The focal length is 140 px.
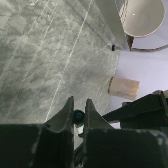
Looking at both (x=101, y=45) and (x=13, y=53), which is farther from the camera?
(x=101, y=45)

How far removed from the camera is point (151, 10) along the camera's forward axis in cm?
36.2

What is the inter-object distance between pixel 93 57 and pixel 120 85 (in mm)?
267

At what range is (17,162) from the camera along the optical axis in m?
0.029

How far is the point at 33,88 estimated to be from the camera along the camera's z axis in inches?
7.46

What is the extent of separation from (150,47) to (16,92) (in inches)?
24.63

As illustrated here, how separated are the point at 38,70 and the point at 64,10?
0.341 feet

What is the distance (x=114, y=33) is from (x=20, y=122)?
25.7cm

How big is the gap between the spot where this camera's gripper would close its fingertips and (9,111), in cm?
8.9

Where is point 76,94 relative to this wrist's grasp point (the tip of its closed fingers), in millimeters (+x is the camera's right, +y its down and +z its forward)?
(-15, 7, 169)

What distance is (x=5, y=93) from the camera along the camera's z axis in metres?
0.153

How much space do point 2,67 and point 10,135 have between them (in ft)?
0.437

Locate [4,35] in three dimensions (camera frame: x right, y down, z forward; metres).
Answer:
(-0.079, -0.049, 0.138)

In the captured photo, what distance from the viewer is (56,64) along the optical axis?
8.80 inches

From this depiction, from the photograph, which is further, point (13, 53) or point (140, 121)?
point (140, 121)

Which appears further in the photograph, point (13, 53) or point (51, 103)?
point (51, 103)

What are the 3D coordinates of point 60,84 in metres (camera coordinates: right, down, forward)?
(-0.043, 0.002, 0.246)

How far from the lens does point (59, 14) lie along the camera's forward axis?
20.3cm

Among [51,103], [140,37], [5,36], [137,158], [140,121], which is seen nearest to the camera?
[137,158]

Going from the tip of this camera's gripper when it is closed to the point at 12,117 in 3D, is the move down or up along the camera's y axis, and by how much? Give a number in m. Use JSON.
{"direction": "down", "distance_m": 0.022}

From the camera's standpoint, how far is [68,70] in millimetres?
259

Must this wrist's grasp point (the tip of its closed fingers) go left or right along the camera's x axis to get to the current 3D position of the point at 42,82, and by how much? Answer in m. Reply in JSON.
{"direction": "left", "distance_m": 0.059}

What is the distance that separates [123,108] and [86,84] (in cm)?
17.8

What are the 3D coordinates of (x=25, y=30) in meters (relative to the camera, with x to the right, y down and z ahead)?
(-0.067, -0.061, 0.158)

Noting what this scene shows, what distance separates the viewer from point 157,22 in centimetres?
34.7

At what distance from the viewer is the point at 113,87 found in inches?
22.96

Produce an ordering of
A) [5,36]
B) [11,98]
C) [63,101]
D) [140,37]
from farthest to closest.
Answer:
[140,37] → [63,101] → [11,98] → [5,36]
